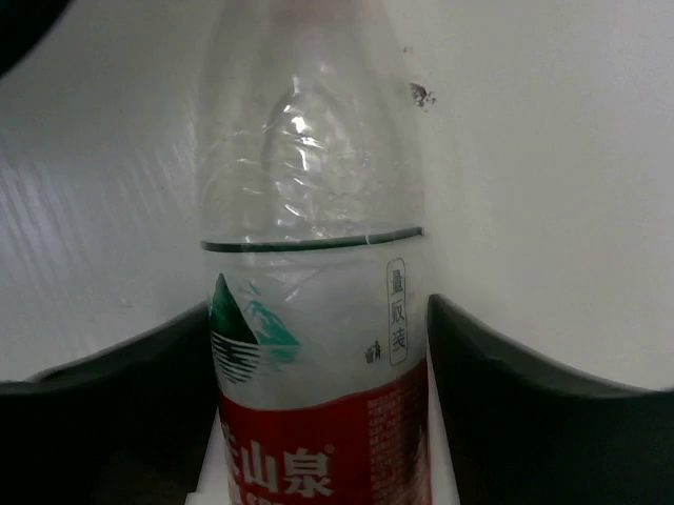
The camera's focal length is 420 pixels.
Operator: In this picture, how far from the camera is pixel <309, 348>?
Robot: 9.2 cm
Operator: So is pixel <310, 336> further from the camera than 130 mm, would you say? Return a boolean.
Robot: false
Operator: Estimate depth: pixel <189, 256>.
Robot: 14.6 cm
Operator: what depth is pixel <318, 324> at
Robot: 9.1 cm
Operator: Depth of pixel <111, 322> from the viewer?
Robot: 14.5 cm
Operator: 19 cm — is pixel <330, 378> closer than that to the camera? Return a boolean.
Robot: true
